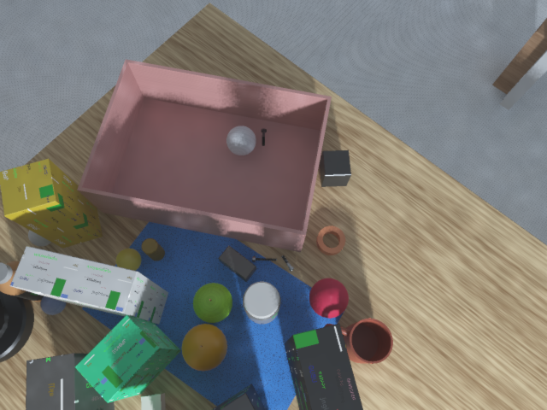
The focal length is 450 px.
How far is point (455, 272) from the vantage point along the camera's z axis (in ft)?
2.696

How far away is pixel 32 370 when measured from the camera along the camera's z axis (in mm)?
609

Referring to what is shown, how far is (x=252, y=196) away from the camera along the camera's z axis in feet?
2.829

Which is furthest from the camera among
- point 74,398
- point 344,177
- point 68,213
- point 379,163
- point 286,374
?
point 379,163

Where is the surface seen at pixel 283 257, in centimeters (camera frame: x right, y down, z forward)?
(1.8, 9.6, 82.1)

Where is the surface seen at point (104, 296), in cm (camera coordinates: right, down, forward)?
(-22.3, 12.2, 59.8)

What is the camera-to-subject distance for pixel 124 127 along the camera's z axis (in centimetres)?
86.0

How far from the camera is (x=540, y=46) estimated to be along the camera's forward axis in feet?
4.724

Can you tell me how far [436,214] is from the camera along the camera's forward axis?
85.8cm

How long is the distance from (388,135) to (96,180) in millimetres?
564

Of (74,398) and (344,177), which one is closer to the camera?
(74,398)

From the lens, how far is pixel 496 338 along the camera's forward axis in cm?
78.5

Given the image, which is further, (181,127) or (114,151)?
(181,127)

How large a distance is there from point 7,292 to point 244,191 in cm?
42.6

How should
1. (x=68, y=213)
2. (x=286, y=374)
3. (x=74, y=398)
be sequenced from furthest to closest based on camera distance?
(x=286, y=374)
(x=68, y=213)
(x=74, y=398)

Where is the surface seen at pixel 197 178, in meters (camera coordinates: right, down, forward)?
(-0.146, -0.052, 0.873)

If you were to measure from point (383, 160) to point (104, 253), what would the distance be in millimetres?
559

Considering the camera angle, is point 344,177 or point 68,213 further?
point 344,177

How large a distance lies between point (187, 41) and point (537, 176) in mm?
1280

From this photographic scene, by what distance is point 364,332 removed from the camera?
0.780 metres

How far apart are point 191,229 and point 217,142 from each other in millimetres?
186

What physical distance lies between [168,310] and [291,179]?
330 millimetres

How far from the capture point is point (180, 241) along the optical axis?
32.79 inches
